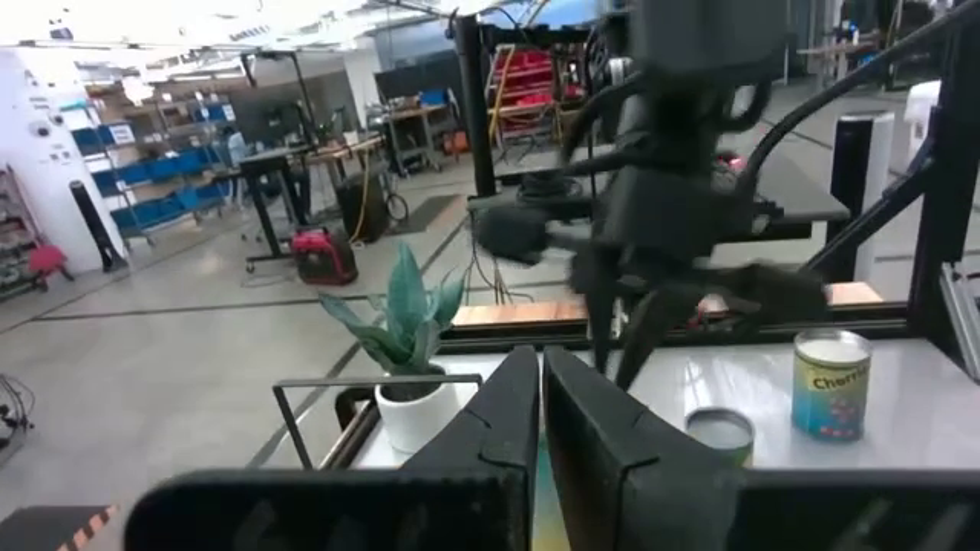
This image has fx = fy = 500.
[INFO] object length the labelled can seen at (832,361): 4.5 in
